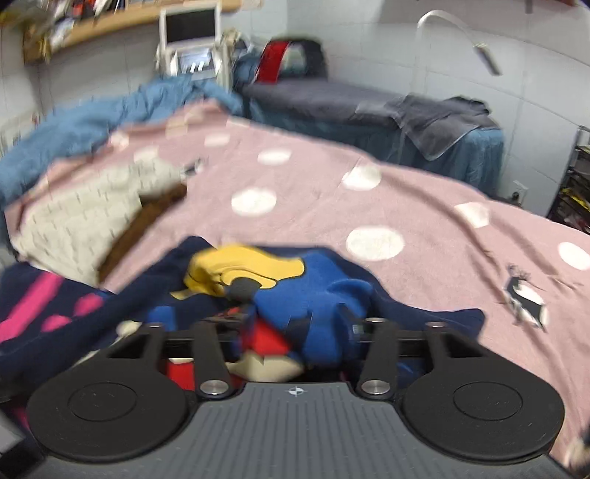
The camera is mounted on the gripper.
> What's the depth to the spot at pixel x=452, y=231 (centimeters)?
32.9 cm
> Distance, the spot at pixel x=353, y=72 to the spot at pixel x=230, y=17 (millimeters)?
1214 mm
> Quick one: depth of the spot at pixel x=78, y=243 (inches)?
10.5 in
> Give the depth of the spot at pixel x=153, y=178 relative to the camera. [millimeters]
373 mm
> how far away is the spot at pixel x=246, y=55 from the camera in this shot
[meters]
1.598 m
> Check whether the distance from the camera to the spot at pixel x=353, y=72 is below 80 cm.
No
